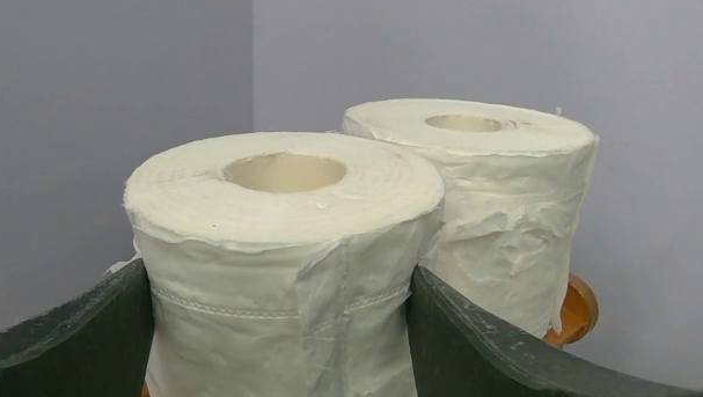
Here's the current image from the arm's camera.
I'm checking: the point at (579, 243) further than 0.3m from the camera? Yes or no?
Yes.
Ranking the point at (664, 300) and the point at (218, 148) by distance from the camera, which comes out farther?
The point at (664, 300) is more distant.
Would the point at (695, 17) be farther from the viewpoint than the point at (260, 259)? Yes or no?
Yes.
